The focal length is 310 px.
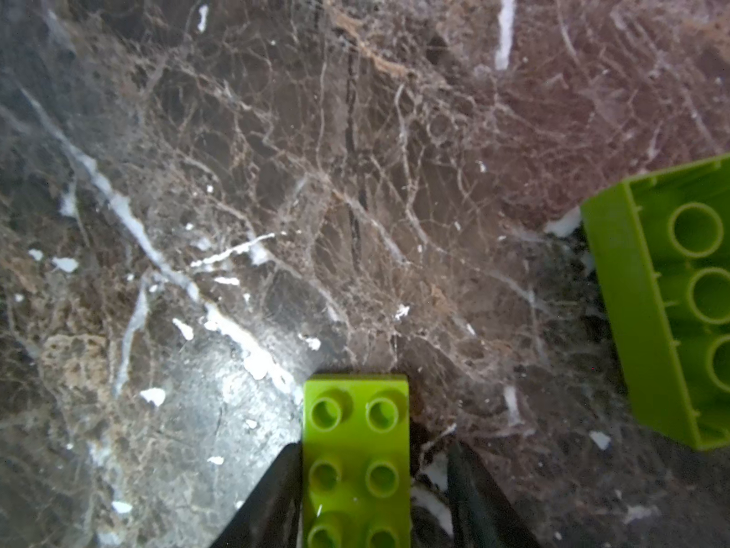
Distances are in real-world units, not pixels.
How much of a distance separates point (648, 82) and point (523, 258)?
6.9 cm

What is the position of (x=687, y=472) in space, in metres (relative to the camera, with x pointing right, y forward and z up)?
(0.099, 0.089, -0.057)

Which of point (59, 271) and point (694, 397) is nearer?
point (694, 397)

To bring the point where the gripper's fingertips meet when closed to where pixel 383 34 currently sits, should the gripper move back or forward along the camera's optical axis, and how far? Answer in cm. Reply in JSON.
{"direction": "forward", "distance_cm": 1.7}

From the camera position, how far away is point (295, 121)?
0.359 ft

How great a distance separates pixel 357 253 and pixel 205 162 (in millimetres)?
62

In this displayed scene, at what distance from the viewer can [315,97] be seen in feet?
0.360

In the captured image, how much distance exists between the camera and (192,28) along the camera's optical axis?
0.380 ft

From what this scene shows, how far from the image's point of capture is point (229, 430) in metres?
0.101

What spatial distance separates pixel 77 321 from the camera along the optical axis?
10.9 cm

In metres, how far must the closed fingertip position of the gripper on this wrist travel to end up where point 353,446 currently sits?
0.011

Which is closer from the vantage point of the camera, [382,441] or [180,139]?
[382,441]

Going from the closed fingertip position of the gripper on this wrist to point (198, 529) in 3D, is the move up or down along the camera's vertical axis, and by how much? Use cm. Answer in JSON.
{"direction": "down", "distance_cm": 2.4}

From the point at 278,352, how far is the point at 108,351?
0.195ft

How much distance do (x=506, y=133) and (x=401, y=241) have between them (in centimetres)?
4.9

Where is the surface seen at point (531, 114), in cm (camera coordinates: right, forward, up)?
(5.6, 10.3, 5.0)

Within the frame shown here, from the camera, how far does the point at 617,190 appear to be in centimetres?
7.9

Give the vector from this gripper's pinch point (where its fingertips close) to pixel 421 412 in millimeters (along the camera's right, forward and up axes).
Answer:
(17, 4, 12)

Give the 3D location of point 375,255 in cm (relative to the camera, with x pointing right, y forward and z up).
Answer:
(0.4, 10.3, 0.5)

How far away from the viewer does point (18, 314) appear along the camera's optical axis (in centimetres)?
11.1

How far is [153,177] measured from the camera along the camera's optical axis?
111 mm

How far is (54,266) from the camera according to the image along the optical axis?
11.1cm

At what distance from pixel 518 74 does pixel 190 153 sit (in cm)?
11.6

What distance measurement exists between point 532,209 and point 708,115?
6.4 centimetres

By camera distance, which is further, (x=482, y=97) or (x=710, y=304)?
(x=482, y=97)
